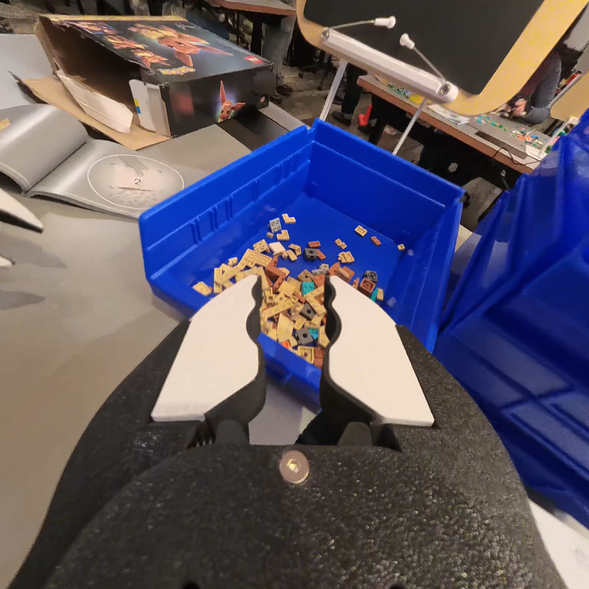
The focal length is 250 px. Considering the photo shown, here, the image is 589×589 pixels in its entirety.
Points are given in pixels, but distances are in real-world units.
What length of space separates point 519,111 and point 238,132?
1973mm

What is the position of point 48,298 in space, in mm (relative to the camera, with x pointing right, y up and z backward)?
(-224, -4, -225)

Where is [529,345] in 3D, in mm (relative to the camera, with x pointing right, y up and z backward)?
(135, -29, -142)

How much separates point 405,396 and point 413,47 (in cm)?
44.8

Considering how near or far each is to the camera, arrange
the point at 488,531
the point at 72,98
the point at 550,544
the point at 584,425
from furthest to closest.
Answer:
the point at 72,98
the point at 550,544
the point at 584,425
the point at 488,531

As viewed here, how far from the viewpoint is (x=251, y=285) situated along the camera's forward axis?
115 millimetres

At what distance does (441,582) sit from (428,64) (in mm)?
479

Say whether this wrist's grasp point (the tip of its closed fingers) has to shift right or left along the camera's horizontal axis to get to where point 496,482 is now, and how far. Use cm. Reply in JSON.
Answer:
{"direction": "right", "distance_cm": 4.3}

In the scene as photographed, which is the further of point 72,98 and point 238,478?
point 72,98

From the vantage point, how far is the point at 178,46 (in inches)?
17.31

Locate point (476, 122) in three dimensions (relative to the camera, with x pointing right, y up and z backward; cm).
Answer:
(97.8, 92.2, -132.5)

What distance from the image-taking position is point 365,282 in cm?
30.6

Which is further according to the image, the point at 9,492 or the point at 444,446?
the point at 9,492

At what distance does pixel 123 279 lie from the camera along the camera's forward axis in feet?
0.83

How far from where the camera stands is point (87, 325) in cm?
21.9

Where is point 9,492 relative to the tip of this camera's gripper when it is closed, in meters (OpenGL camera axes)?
(-0.177, -0.132, -0.010)

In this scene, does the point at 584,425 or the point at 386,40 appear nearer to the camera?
the point at 584,425

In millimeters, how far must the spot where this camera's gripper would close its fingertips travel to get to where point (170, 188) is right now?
292

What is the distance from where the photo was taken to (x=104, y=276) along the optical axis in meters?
0.25

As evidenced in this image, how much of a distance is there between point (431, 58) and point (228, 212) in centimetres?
34.2

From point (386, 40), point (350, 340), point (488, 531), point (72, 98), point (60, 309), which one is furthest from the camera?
point (72, 98)

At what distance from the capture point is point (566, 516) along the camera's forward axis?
0.21m

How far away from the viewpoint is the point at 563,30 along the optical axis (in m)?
0.27

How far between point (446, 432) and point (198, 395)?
6.4 cm

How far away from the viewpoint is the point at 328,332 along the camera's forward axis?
0.11 m

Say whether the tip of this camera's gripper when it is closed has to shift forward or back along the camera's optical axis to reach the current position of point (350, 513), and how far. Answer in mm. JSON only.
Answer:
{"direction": "back", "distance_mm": 100}

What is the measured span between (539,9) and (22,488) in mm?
624
